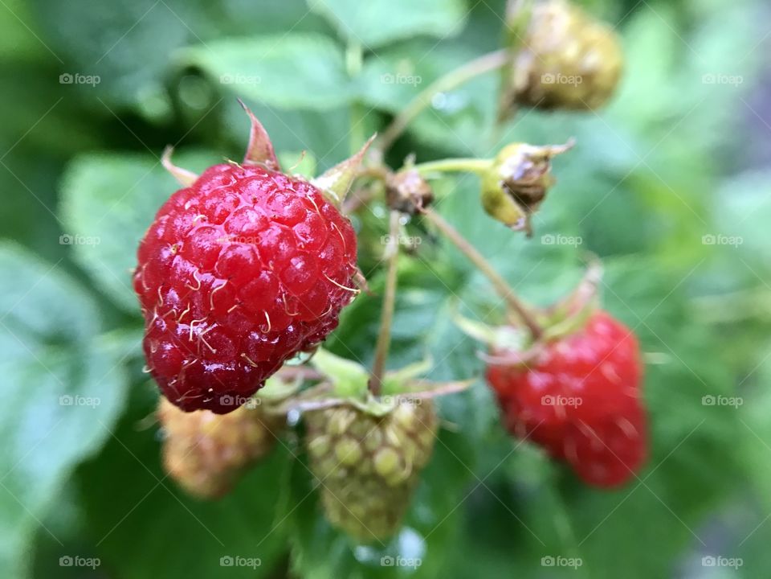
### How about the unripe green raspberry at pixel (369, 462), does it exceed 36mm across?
No

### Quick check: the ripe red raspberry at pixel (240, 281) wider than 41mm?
No

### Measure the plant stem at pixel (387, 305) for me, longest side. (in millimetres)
19

